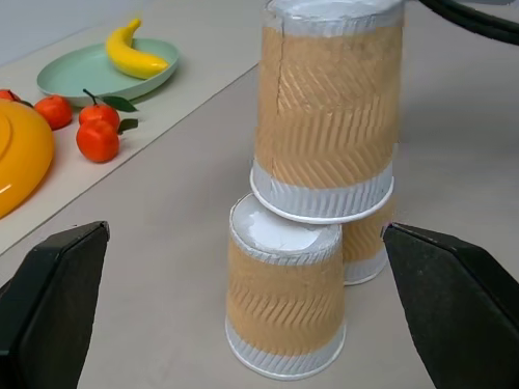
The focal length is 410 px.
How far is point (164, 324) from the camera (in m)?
0.255
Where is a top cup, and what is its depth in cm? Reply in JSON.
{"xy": [330, 63], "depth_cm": 14.6}
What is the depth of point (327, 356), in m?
0.220
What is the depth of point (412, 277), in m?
0.089
